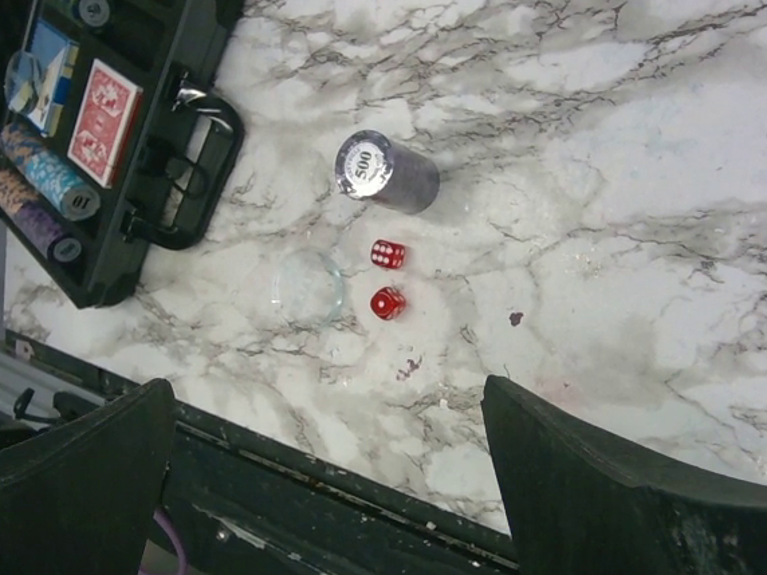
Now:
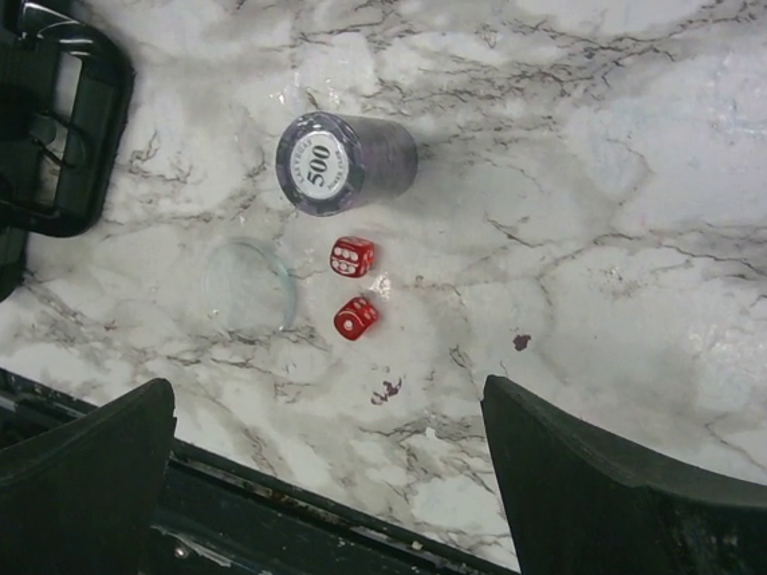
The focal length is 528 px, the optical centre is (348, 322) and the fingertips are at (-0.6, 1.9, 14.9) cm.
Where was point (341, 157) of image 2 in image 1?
[378, 158]
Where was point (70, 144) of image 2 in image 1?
[193, 178]
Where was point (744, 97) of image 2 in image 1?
[666, 126]
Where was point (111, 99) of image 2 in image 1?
[227, 148]
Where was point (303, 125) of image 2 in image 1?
[355, 140]
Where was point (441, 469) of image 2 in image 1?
[452, 438]
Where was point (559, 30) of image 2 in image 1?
[537, 89]
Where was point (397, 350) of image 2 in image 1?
[419, 331]
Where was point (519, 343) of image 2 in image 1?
[514, 320]
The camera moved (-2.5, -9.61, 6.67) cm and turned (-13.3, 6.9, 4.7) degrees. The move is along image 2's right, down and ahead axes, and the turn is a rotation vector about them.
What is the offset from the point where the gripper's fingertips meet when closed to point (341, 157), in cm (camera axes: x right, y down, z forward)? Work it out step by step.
In image 1: (378, 158)
Lens distortion: small
With the camera's turn undone = (378, 158) rotated by (13.3, -6.9, -4.7) degrees = (293, 10)
Parallax in y = 10 - 157 = -147 px
Pixels from centre = 10 - 322 = -312 px
Depth = (focal length * move down - pixels from centre * move ahead) / parallax = (528 * (-9.61) - (-312) * 6.67) / (-147) = (-5074.08 - (-2081.04)) / (-147) = -2993.04 / (-147) = 20.4 cm
Right of the camera = (x - centre x) * depth / focal length = (341 - 348) * 20.4 / 528 = -0.3 cm
Down from the camera = (y - centre y) * depth / focal length = (157 - 322) * 20.4 / 528 = -6.4 cm
From the fingertips = (right, down, depth) - fingertips = (-0.3, -6.4, 20.4) - (-0.6, 1.9, 14.9) = (0.3, -8.3, 5.5) cm
Is that point where the fingertips would close? no
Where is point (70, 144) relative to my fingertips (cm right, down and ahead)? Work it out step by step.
In image 1: (193, 178)
Lens distortion: small
With the camera's turn undone = (193, 178) rotated by (13.3, -6.9, -4.7) degrees = (83, 42)
Parallax in y = 42 - 144 = -102 px
Pixels from centre = 42 - 322 = -280 px
Depth = (focal length * move down - pixels from centre * move ahead) / parallax = (528 * (-9.61) - (-280) * 6.67) / (-102) = (-5074.08 - (-1867.6)) / (-102) = -3206.48 / (-102) = 31.4 cm
Right of the camera ~ -16.8 cm
Down from the camera ~ -10.8 cm
From the fingertips = (right, down, depth) - fingertips = (-16.8, -10.8, 31.4) - (-0.6, 1.9, 14.9) = (-16.2, -12.7, 16.5) cm
Is that point where the fingertips would close? no
